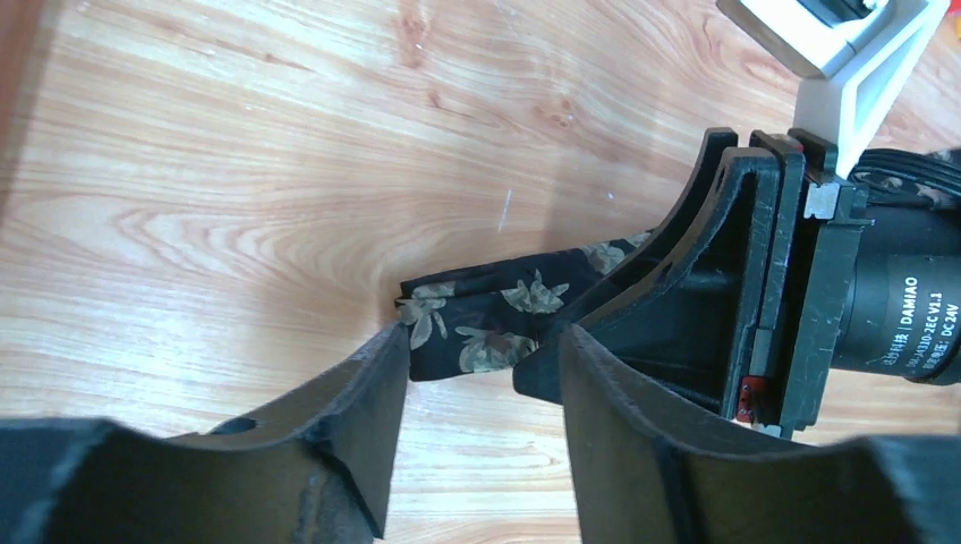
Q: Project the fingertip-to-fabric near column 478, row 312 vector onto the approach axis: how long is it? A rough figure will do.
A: 0.05 m
